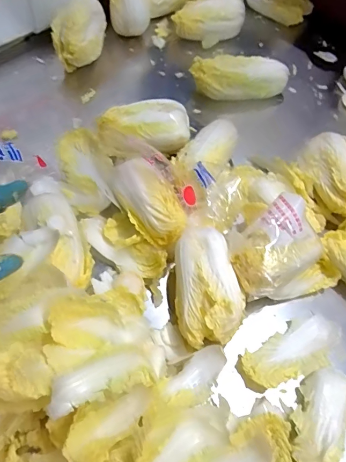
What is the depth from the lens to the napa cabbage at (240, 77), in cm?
65.5
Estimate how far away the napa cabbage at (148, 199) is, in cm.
49.7
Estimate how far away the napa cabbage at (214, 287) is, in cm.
44.9
